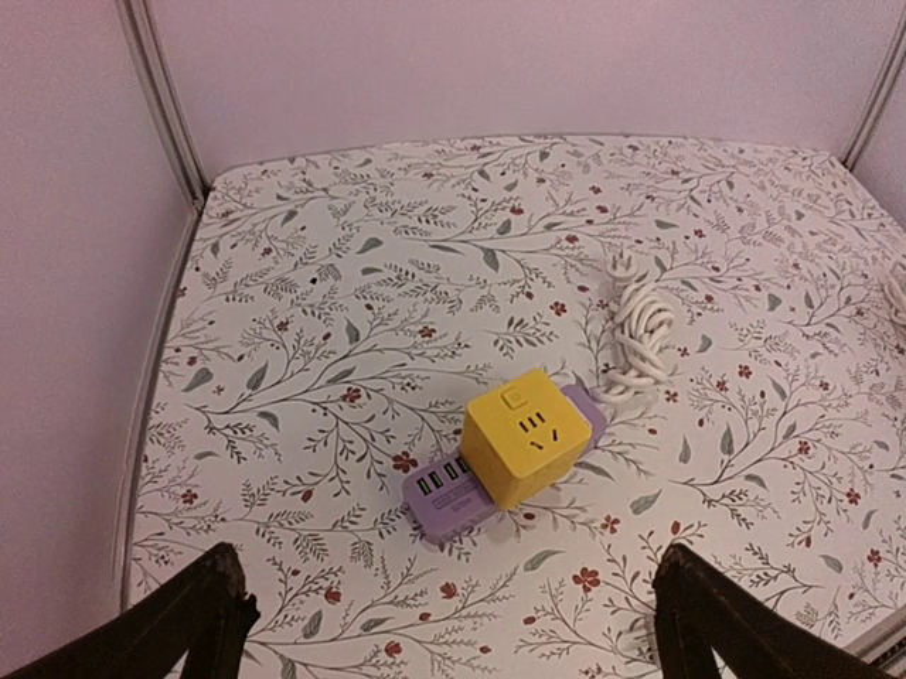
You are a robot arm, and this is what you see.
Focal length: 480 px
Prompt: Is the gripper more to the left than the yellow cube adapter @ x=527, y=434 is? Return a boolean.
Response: true

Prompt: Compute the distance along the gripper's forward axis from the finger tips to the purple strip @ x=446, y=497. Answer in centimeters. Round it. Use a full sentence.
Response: Along where the gripper points, the separation between its tips and the purple strip @ x=446, y=497 is 18 centimetres.

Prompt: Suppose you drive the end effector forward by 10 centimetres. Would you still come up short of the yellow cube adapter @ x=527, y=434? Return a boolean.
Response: true

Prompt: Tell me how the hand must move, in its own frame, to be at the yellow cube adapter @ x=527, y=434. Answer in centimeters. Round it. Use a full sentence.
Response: Go 5 centimetres to the right, 8 centimetres down and 17 centimetres forward.

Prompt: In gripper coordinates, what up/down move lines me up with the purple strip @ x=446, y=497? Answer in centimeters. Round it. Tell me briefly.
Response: Move 15 centimetres down.

